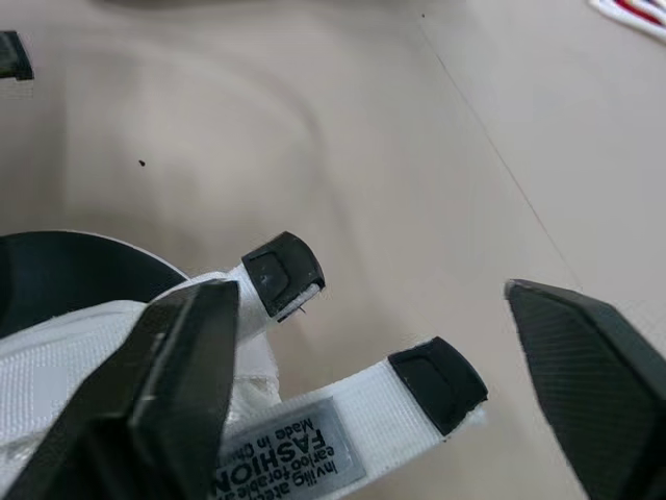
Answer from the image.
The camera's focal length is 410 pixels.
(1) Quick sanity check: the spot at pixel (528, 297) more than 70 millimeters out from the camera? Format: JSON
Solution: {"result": true}
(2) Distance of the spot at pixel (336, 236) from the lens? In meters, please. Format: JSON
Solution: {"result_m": 0.196}
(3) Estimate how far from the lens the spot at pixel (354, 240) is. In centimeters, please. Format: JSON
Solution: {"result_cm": 19.7}
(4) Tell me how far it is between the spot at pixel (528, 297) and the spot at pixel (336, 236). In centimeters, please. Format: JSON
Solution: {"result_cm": 11.4}
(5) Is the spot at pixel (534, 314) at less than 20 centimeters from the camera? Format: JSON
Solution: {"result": true}
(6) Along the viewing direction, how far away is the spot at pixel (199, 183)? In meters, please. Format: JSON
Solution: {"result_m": 0.197}
